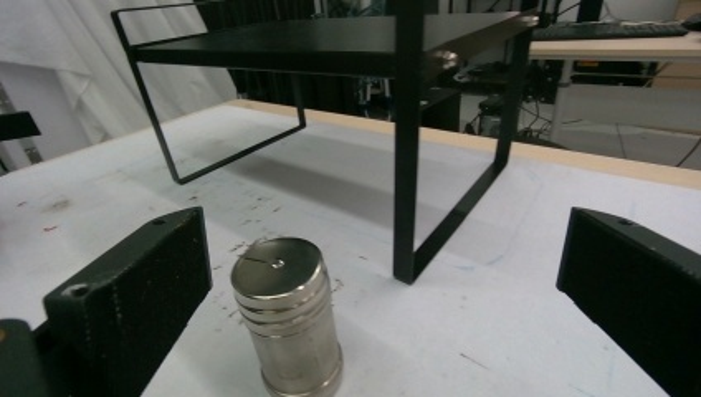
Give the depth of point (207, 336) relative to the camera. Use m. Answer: 0.222
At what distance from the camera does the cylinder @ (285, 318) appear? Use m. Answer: 0.143
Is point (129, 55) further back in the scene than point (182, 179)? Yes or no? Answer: no
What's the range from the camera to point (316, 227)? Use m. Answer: 0.315
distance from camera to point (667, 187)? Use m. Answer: 0.317
